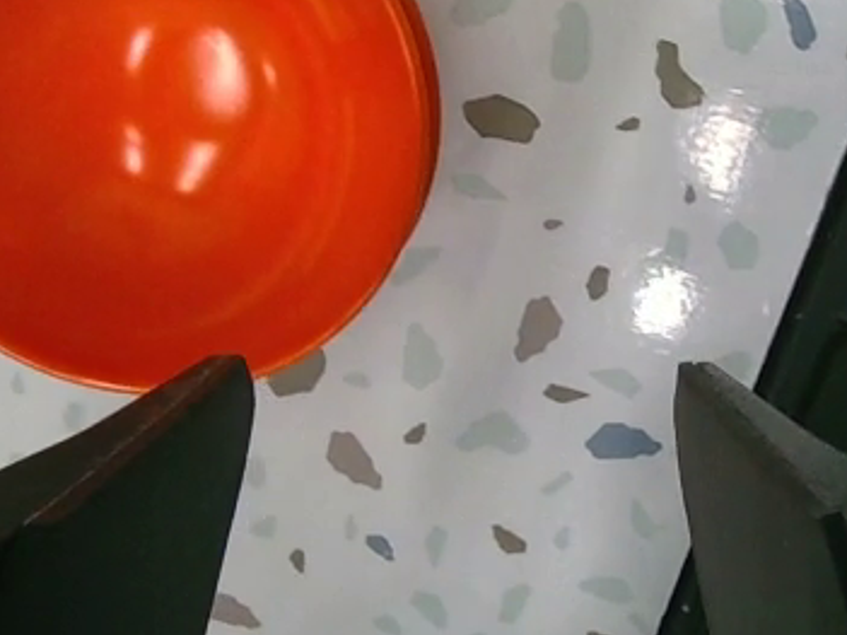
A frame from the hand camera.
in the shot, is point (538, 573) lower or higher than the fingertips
lower
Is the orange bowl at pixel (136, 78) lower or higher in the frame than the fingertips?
higher
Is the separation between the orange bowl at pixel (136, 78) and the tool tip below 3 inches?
no
